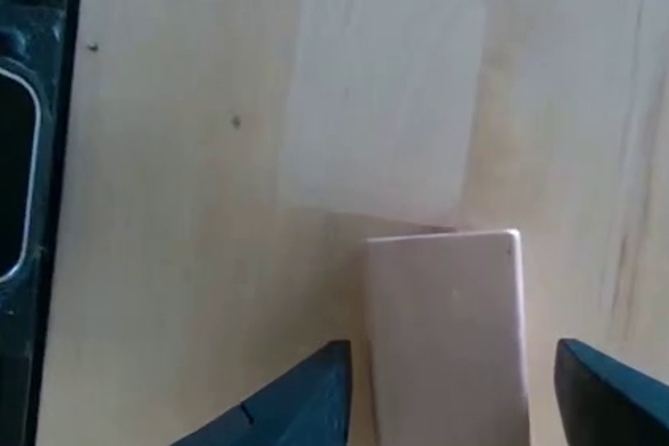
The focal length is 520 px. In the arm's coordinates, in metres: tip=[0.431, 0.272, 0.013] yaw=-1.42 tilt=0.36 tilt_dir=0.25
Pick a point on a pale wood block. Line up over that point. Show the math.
Pale wood block: pixel (447, 367)
Going straight down, the gripper lands at: (460, 360)
Gap right in the picture: about -0.003 m
Gap up in the picture: about 0.000 m
Picture right, in the arm's axes = (cos(yaw), sin(yaw)) = (cos(-1.42), sin(-1.42)) = (0.150, -0.989)
Picture up, in the arm's axes = (-sin(yaw), cos(yaw)) = (0.989, 0.150)
Move = gap right * picture right + gap up * picture up = -0.003 * (0.150, -0.989) + 0.000 * (0.989, 0.150) = (0.000, 0.003) m
New position = tip + move = (0.431, 0.272) + (0.000, 0.003) = (0.431, 0.275) m
Length of the move = sqrt(0.000^2 + 0.003^2) = 0.003 m
Lined up to begin with (within 0.02 m)? 0.003 < 0.02, so yes
